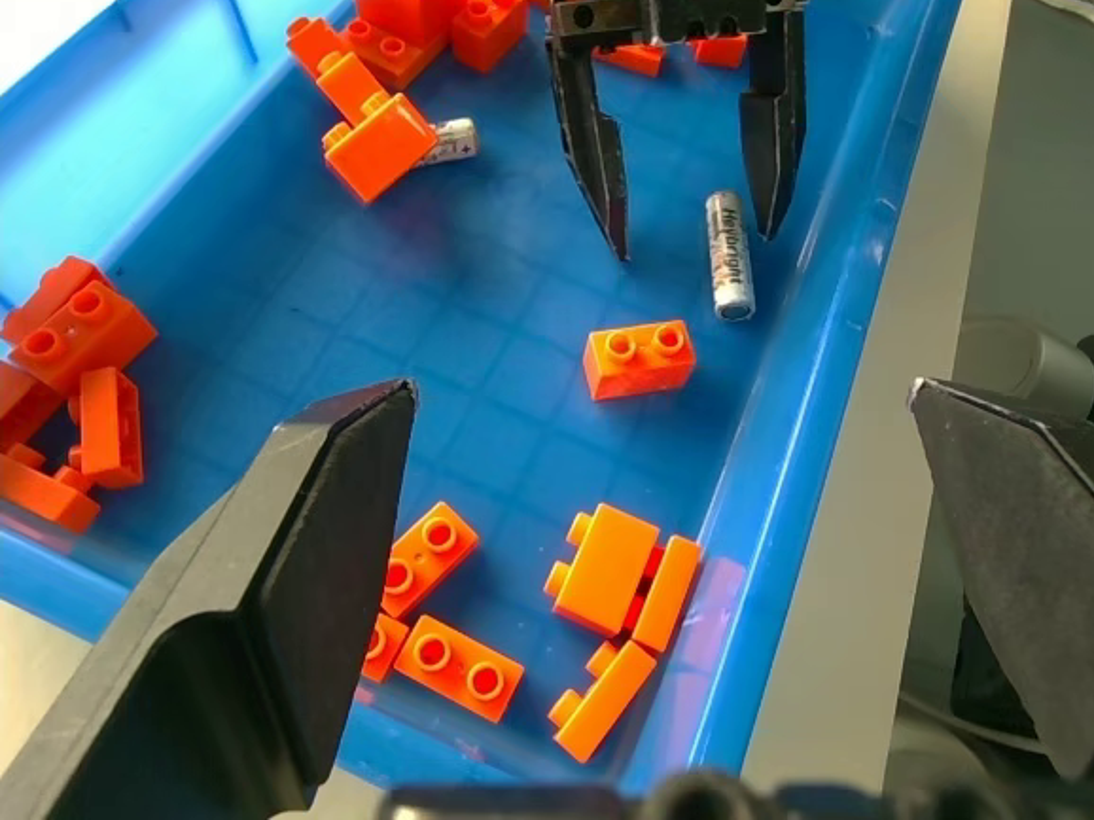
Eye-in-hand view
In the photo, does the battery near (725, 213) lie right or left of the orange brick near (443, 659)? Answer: right
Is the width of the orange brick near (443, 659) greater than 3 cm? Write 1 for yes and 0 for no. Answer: 0
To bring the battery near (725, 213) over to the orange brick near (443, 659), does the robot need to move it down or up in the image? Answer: down
